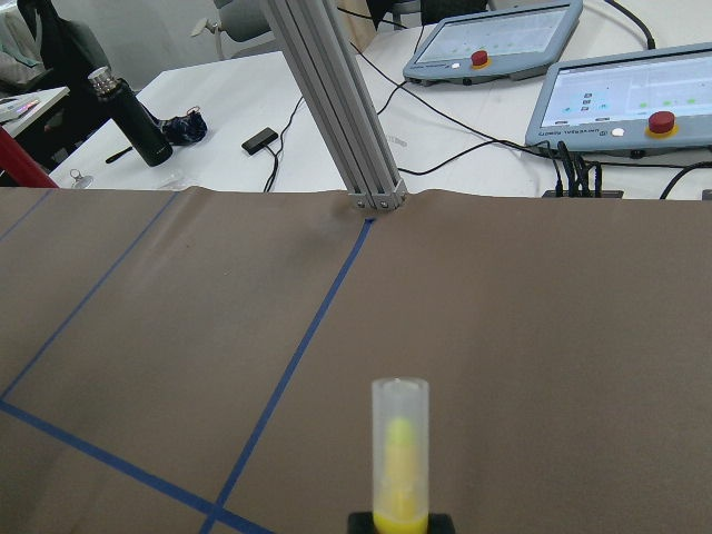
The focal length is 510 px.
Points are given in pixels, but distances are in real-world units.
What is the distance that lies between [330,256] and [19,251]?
2.177 feet

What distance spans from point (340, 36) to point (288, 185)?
48.5 centimetres

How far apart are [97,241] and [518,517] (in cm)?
76.1

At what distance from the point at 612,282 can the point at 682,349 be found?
0.082m

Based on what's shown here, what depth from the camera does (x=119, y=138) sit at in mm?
1434

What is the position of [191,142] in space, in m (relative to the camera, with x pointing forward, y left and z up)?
(1.233, 0.395, 0.294)

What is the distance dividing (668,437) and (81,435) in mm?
561

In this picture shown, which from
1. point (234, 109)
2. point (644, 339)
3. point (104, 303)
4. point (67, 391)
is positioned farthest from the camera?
point (234, 109)

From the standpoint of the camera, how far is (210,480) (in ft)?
1.529

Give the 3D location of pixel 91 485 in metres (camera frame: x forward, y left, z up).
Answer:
(0.511, 0.264, -0.220)

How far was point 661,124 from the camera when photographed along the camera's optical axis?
638mm

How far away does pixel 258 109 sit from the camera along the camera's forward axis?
4.036ft

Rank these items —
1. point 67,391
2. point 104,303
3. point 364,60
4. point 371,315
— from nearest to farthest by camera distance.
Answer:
1. point 371,315
2. point 67,391
3. point 104,303
4. point 364,60

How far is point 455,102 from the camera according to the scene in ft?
3.064

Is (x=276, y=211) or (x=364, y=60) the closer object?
(x=276, y=211)

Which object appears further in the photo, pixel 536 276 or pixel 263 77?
pixel 263 77

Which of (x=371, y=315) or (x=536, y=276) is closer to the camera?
(x=536, y=276)

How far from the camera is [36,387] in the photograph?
648mm

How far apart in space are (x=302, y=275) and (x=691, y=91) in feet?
1.888

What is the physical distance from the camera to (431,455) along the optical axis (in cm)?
40.8

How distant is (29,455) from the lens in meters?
0.571

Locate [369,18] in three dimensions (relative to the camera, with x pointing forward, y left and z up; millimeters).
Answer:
(1228, -33, 591)

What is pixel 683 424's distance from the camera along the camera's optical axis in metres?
0.358
